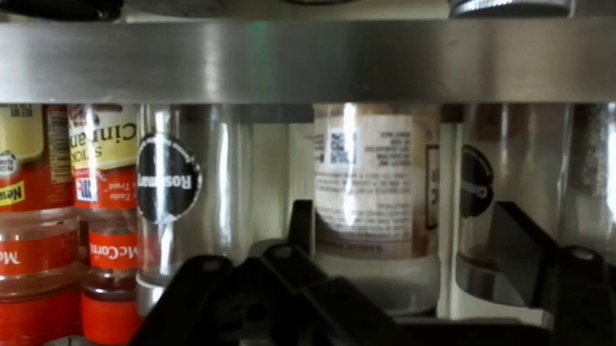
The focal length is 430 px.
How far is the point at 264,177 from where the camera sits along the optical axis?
0.219 m

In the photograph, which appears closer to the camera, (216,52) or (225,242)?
(216,52)

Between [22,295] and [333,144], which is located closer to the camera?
[333,144]

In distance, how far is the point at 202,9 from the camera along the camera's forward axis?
196mm

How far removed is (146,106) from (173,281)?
6.9 cm

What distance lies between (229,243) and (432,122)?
3.34 inches

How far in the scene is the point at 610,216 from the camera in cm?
17.1

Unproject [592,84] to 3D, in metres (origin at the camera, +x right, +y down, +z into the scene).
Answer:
(0.082, -0.026, 0.123)

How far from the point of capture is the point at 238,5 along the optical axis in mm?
189

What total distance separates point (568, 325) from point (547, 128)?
4.04 inches

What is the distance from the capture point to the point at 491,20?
124 mm

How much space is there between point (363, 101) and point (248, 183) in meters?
0.062

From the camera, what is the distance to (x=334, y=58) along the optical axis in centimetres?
12.8

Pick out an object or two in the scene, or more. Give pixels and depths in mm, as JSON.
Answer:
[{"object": "rosemary jar", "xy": [193, 197], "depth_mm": 149}, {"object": "spice bottle", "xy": [376, 185], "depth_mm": 134}]

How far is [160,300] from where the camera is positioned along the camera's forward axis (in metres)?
0.100

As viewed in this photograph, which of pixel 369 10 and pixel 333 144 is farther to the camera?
pixel 369 10

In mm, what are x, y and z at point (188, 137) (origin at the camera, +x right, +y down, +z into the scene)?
(-40, -12, 148)

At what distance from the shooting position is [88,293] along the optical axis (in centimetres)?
18.4
